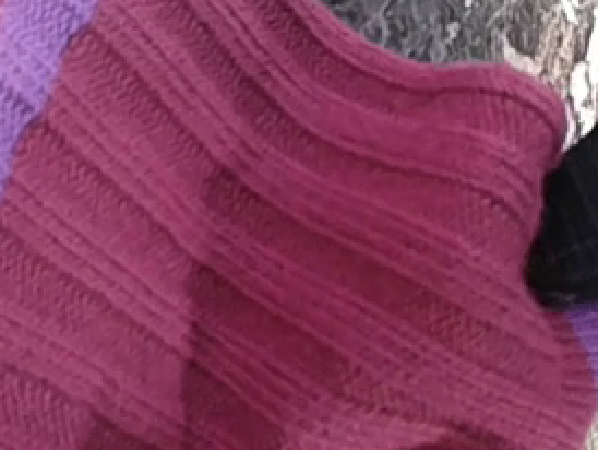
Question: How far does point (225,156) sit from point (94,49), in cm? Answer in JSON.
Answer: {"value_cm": 2.2}

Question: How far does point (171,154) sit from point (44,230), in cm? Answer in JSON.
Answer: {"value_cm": 1.9}

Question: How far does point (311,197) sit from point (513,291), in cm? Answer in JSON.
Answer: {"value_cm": 2.8}

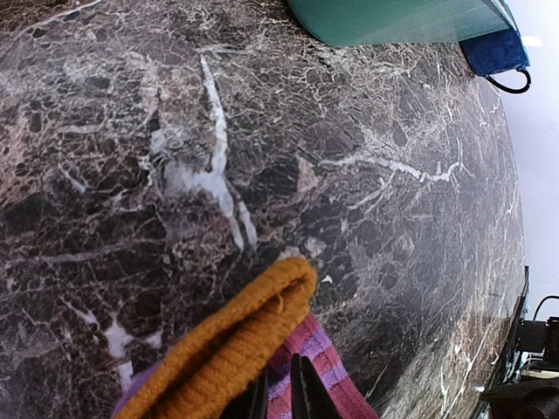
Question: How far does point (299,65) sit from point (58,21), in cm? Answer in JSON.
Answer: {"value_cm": 9.9}

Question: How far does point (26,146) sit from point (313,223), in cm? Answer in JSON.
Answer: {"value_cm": 10.6}

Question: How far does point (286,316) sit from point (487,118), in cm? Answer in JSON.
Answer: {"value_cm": 41.3}

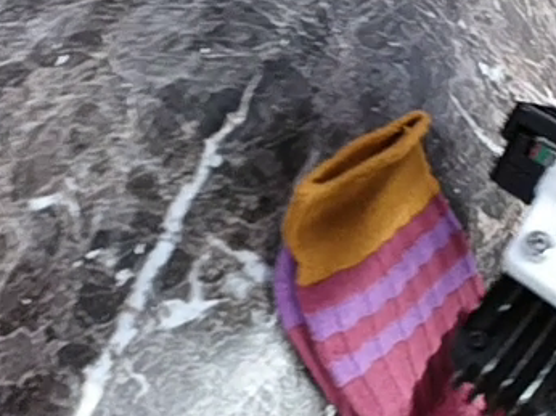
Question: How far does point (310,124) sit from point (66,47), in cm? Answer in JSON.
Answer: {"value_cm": 9.3}

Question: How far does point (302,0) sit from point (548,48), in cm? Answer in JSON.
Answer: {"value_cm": 16.6}

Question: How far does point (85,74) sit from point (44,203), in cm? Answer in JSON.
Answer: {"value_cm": 4.3}

